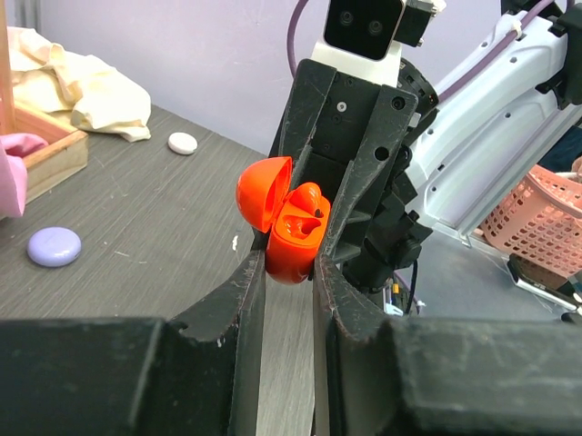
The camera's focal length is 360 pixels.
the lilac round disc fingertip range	33.1 cm.
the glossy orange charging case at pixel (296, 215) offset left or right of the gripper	Right: 0.4 cm.
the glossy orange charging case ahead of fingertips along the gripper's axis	1.2 cm.
